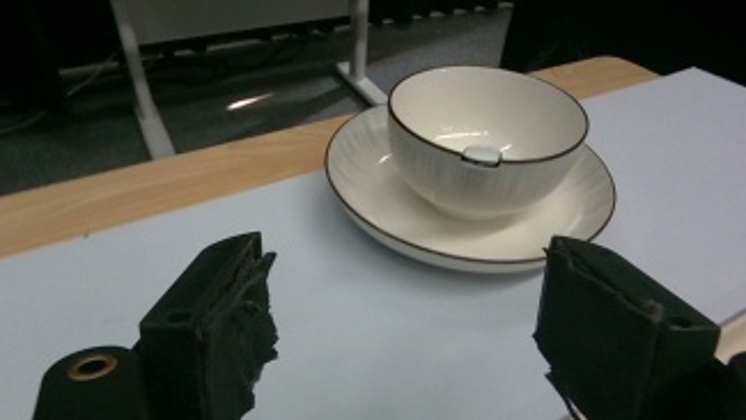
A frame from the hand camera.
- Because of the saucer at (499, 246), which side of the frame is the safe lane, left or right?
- left
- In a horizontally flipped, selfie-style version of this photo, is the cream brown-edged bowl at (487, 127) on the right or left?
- left
